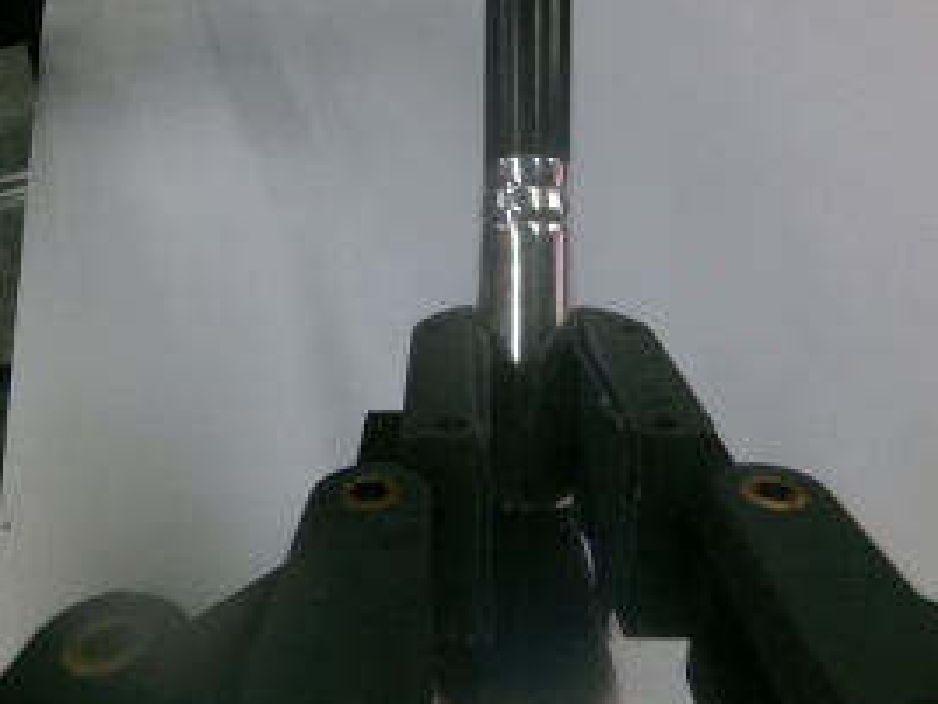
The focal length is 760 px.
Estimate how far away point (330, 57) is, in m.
0.365
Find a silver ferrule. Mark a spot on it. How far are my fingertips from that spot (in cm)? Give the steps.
Where the fingertips would meet: pixel (517, 368), depth ≈ 11.2 cm
Silver ferrule: pixel (526, 204), depth ≈ 8.6 cm
Forward = object depth - fingertip depth = 8.6 - 11.2 = -2.6 cm
Right of the fingertips ≈ -0.1 cm
Down from the fingertips ≈ -2.0 cm
Total distance = sqrt(forward^2 + right^2 + down^2) = sqrt((-2.6)^2 + (-0.1)^2 + (-2.0)^2) = 3.3 cm
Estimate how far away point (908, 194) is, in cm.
29.3
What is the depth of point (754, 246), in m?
0.280
